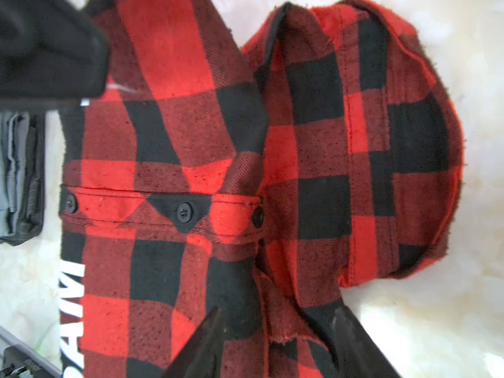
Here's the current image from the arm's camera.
(1) Which way would a fan aimed from the plaid collar at the black button @ (184, 211) push the air, right or left as seen by the camera?
Solution: Left
(2) Working leftmost-first in the camera view, which should be grasped before the other, the plaid collar or the black button @ (184, 211)?
Solution: The black button
